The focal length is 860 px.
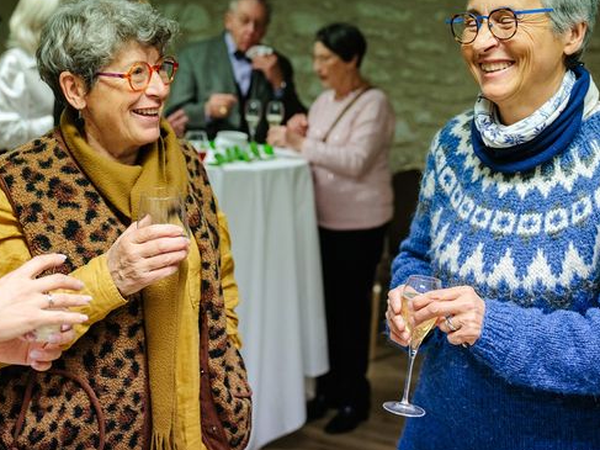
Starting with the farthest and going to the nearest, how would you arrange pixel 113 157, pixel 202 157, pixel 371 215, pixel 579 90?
pixel 371 215 > pixel 202 157 > pixel 113 157 > pixel 579 90

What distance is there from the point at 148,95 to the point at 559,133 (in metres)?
0.84

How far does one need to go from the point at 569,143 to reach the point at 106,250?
0.92 meters

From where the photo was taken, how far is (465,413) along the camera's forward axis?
1.71 meters

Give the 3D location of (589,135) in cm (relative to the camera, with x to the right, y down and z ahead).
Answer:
(53, -17, 158)

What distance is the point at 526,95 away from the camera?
63.9 inches

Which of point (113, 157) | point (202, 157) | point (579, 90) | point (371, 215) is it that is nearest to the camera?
point (579, 90)

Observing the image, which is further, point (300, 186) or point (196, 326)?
point (300, 186)

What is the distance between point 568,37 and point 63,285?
1.02m

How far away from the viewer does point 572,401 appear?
5.29ft

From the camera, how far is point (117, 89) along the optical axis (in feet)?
5.89

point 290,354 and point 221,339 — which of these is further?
point 290,354

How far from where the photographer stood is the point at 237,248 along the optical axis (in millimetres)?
3577

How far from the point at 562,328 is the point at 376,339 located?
401 cm

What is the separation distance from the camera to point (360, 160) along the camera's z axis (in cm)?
408

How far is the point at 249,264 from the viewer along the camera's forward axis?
359 cm

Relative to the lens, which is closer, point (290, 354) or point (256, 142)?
point (290, 354)

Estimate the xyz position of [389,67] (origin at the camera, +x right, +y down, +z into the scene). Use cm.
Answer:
(65, -113, 614)

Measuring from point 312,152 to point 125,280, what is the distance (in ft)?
8.21

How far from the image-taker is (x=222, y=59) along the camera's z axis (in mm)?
4694

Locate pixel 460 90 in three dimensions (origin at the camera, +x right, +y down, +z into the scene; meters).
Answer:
(1.11, -0.93, 5.95)

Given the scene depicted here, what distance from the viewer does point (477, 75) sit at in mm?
1671

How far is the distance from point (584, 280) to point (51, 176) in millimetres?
1059
